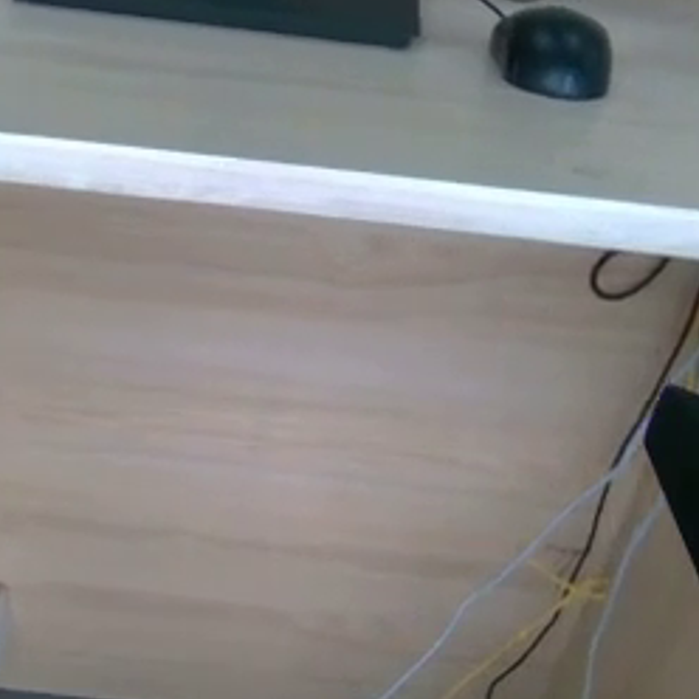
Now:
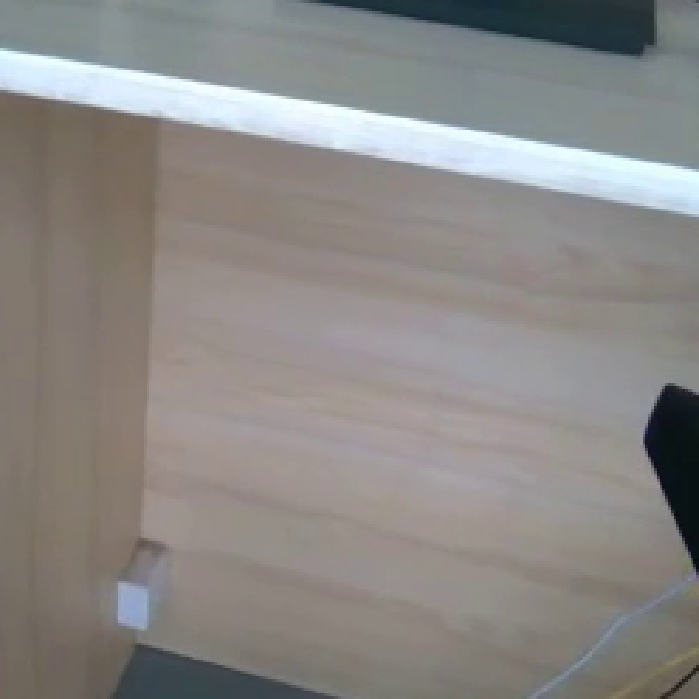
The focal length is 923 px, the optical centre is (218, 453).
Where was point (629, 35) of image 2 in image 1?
[394, 29]
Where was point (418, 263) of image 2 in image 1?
[223, 267]
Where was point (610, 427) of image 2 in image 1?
[435, 409]
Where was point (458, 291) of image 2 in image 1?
[267, 292]
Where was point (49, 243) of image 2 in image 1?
out of view
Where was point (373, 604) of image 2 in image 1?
[226, 615]
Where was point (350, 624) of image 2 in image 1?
[206, 637]
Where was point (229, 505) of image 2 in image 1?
[63, 535]
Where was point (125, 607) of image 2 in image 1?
out of view
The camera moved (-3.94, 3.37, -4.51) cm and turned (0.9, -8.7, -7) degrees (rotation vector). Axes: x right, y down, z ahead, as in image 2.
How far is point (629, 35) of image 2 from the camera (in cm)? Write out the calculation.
Match in image 1: (394, 29)
Lens distortion: too large to triangulate
Depth ~ 51.0 cm
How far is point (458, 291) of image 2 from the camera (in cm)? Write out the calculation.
Match in image 1: (267, 292)
Lens distortion: small
Without the rotation = (267, 292) rotated by (-0.9, 8.7, 7) degrees = (428, 320)
Disparity in x = 428 - 458 = -30 px
Pixels from centre = 428 - 218 = 210 px
Depth = (focal length * move right - pixels from centre * move ahead) / disparity = (923 * (-3.94) - 210 * (-4.51)) / (-30) = (-3636.62 - (-947.1)) / (-30) = -2689.52 / (-30) = 89.7 cm
